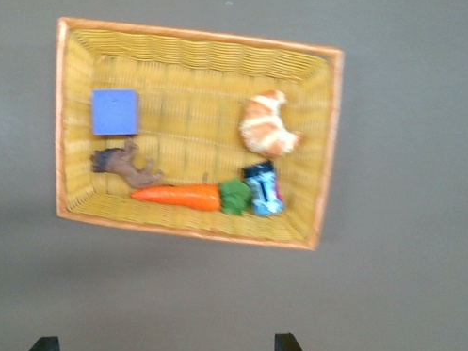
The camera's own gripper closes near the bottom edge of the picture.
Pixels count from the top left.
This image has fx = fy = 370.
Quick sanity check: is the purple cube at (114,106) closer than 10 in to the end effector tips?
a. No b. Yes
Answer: a. No
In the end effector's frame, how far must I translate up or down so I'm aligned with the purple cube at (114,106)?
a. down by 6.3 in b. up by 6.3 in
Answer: b. up by 6.3 in
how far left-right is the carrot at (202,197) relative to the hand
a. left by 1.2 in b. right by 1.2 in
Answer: b. right by 1.2 in
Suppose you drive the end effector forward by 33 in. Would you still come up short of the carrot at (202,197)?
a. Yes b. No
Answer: b. No
